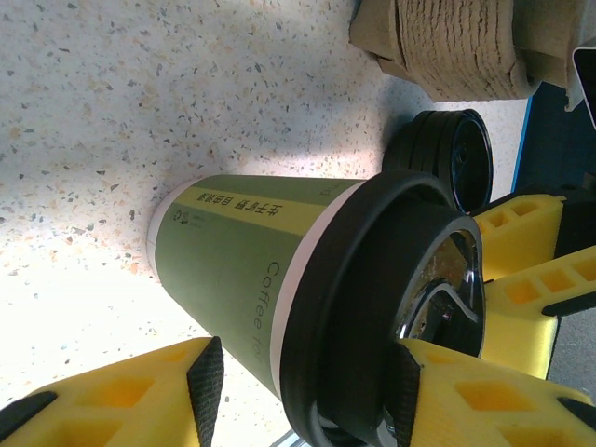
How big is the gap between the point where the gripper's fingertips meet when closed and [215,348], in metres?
0.02

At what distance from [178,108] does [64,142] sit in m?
0.05

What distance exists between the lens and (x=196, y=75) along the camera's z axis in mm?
163

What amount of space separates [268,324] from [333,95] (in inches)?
7.18

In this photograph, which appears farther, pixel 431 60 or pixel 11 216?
pixel 431 60

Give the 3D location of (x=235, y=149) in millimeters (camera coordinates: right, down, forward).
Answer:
(-32, -38, 187)

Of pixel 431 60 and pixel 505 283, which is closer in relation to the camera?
pixel 505 283

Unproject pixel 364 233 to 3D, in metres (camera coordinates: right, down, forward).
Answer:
(0.016, 0.002, 0.086)

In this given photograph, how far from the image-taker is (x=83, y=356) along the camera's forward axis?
15.2 centimetres

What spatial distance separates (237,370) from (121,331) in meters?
0.09

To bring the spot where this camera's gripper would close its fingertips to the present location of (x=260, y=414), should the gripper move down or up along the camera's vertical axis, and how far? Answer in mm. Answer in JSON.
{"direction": "down", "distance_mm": 97}

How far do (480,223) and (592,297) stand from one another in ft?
0.20

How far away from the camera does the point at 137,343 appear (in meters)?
0.17

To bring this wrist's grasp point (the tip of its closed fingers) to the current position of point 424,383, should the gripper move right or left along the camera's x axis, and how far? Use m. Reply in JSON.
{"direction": "right", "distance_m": 0.022}

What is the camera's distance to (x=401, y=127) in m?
0.31

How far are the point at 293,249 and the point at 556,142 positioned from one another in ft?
2.33

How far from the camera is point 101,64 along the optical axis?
5.29 inches

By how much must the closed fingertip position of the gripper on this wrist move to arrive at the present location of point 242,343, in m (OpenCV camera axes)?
(-0.017, 0.000, 0.009)

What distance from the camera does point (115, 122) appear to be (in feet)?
0.47

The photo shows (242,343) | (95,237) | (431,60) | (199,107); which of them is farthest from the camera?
(431,60)

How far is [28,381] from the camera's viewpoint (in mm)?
139

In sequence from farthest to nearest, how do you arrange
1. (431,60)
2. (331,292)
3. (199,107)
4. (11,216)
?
(431,60), (199,107), (11,216), (331,292)

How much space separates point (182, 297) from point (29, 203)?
63 millimetres

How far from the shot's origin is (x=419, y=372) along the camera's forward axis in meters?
0.07

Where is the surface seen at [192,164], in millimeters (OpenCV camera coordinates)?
(-50, -28, 171)

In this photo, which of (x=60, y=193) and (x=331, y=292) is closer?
(x=331, y=292)

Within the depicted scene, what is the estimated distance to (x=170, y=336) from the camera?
182 millimetres
